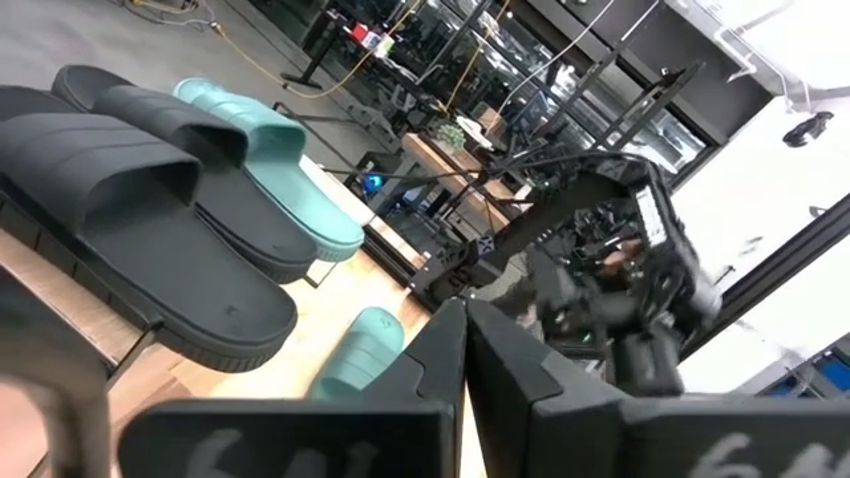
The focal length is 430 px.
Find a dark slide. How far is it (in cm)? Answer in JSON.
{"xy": [243, 214], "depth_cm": 34.7}
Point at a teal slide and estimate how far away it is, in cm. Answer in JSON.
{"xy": [275, 133], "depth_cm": 44.1}
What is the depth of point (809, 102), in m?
3.696
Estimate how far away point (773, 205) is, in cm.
397.3
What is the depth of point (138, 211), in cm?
27.8
